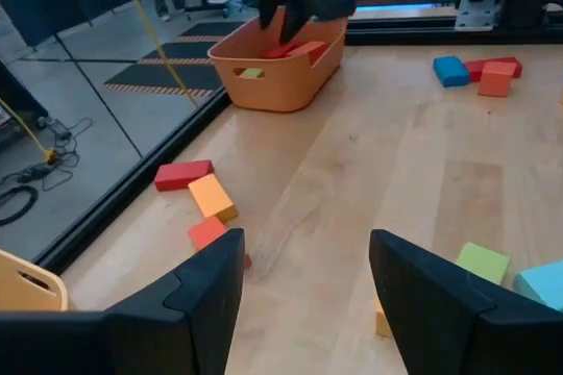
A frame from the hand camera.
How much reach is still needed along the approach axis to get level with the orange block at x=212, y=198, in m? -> approx. 0.21 metres
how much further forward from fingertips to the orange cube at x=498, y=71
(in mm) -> approx. 306 millimetres
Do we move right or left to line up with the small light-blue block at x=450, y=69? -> right
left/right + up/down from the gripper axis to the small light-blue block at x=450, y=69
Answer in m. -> right 0.21 metres and up 0.05 metres
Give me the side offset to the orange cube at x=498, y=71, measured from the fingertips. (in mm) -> right 241 millimetres
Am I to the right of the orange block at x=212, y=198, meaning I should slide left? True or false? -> true
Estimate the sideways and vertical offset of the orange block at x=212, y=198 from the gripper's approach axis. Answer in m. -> left 0.07 metres and down 0.06 metres
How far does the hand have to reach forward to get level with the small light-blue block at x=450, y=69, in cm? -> approx. 36 centimetres
